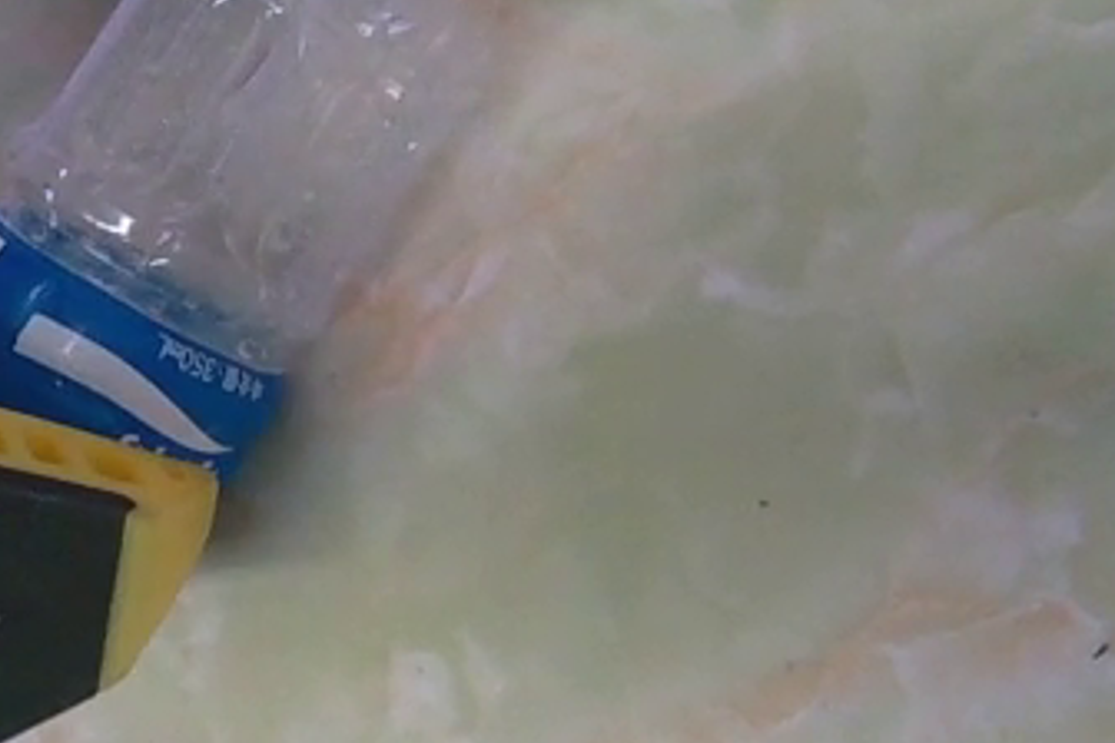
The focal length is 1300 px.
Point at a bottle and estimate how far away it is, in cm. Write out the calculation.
Pixel: (237, 150)
Endpoints: (53, 103), (345, 287)
Size in pixels = √((345 − 53)² + (287 − 103)²) = 345 px
Physical size ≈ 6.4 cm
Depth = focal length × physical size / size in pixels = 1300 × 6.4 / 345 = 24.1 cm
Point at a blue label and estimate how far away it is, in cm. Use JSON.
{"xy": [14, 333], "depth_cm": 21.2}
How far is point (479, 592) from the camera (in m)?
0.228
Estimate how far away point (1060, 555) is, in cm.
18.2
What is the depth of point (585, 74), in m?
0.244
